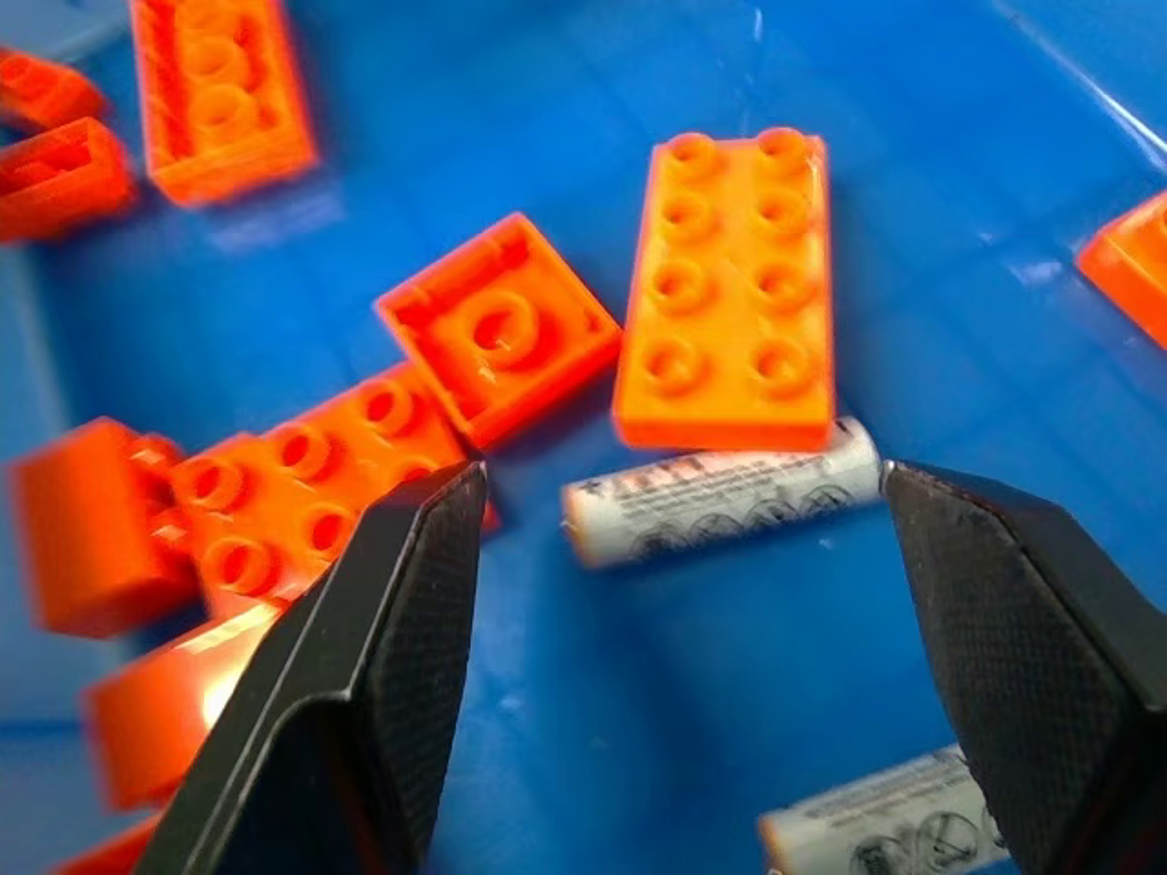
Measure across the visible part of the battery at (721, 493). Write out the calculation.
Actual size ≈ 4.9 cm
Edges: (565, 531), (877, 456)
Size in the image = √((877 − 565)² + (531 − 456)²) = 321 px
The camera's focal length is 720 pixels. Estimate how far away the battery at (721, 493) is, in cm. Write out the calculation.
Depth = focal length × actual size ÷ size in the image = 720 × 4.9 ÷ 321 = 11.0 cm
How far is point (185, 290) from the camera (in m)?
0.15
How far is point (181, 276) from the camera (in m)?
0.15
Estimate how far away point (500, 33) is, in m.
0.17
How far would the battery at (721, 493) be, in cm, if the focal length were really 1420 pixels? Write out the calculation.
Depth = focal length × actual size ÷ size in the image = 1420 × 4.9 ÷ 321 = 21.7 cm
